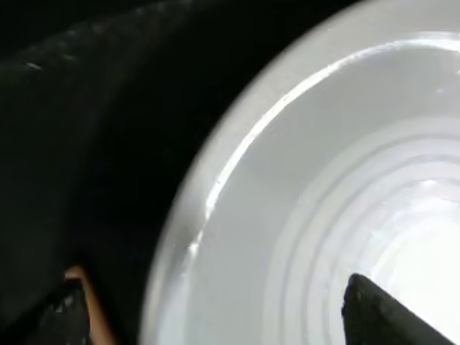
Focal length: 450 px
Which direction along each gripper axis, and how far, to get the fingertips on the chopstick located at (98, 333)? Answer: 3.2 cm to the left, then 2.7 cm down, then 1.4 cm forward
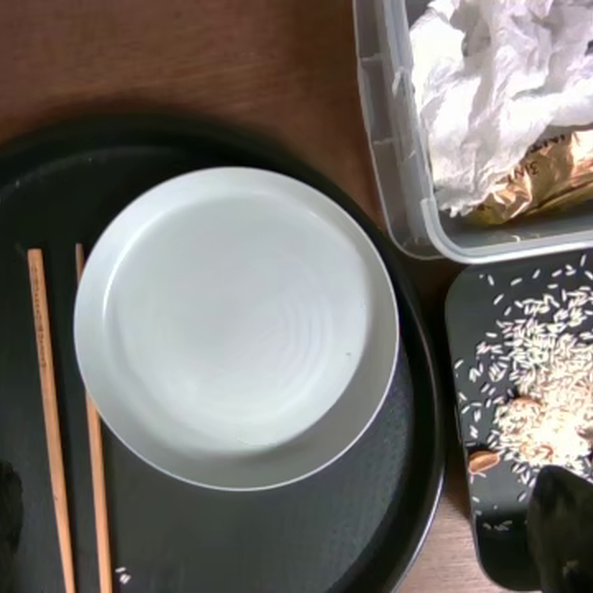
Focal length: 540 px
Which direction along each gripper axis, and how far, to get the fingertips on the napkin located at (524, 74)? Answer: 12.2 cm to the right, then 6.1 cm up, then 21.0 cm forward
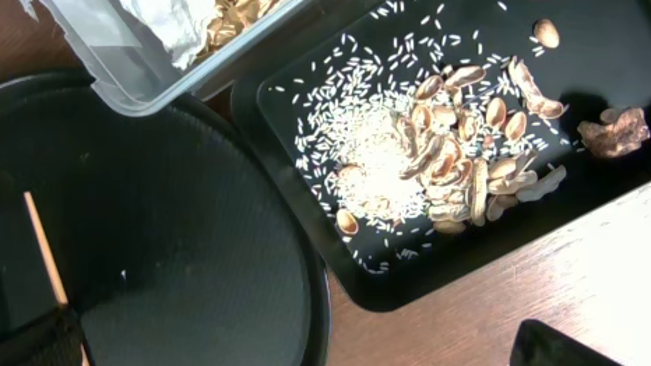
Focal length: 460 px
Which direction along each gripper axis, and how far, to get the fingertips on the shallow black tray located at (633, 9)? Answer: 21.6 cm to the right, then 4.8 cm up, then 23.5 cm forward
